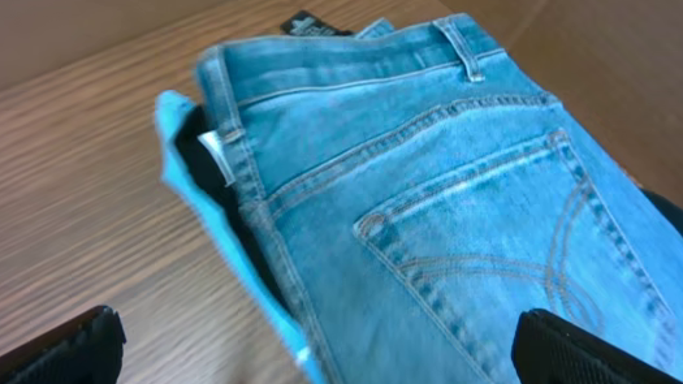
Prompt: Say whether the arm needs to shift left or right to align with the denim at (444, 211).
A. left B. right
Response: B. right

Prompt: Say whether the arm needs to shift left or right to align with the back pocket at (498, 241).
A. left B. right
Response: B. right

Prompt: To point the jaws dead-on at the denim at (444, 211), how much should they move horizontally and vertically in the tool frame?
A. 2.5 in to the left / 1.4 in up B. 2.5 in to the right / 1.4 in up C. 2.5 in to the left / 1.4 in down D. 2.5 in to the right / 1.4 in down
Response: D. 2.5 in to the right / 1.4 in down

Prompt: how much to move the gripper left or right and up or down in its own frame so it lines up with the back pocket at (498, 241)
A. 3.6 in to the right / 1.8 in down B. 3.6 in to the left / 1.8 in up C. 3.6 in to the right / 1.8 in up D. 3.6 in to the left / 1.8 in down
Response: A. 3.6 in to the right / 1.8 in down

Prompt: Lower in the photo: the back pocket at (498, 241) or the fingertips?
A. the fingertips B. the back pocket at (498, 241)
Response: A. the fingertips

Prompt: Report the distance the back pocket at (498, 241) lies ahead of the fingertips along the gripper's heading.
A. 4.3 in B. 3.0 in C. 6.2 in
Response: A. 4.3 in

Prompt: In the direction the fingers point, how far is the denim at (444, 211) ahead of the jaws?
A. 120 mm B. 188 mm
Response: A. 120 mm

